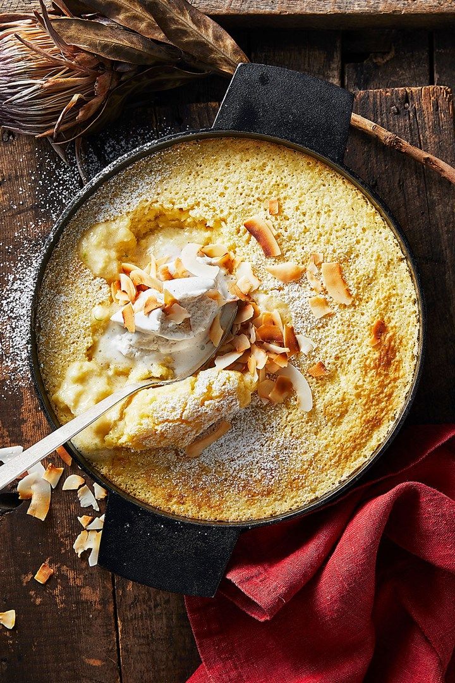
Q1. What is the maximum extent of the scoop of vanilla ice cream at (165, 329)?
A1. 0.096 m

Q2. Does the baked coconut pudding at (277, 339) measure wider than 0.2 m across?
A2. yes

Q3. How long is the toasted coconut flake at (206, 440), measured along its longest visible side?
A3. 0.035 m

